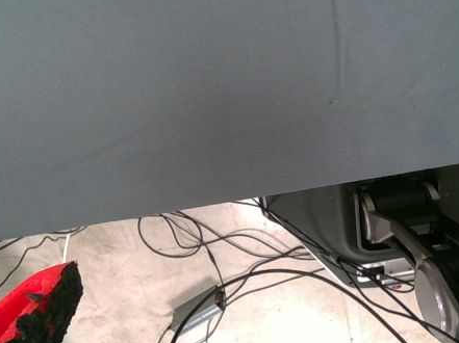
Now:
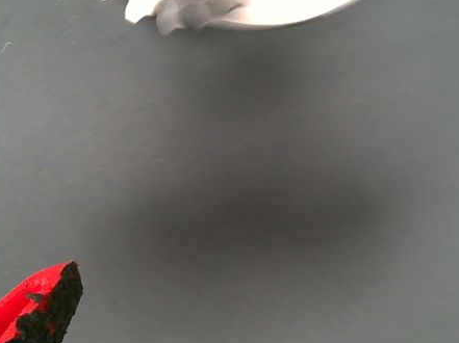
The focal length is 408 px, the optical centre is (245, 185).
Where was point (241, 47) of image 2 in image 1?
out of view
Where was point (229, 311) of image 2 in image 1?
out of view
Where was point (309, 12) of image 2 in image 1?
out of view
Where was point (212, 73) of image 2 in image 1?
out of view
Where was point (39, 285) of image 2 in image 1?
on the gripper
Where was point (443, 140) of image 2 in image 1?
out of view
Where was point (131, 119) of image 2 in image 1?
out of view
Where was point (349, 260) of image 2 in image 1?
out of view
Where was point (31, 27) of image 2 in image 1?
out of view
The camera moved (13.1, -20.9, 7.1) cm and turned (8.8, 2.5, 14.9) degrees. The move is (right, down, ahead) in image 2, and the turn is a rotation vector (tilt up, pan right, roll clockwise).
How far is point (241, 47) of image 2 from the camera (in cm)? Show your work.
In image 1: out of view, so can't triangulate
Estimated depth ≈ 16.3 cm
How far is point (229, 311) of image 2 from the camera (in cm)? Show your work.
In image 1: out of view, so can't triangulate
Estimated depth ≈ 20.7 cm
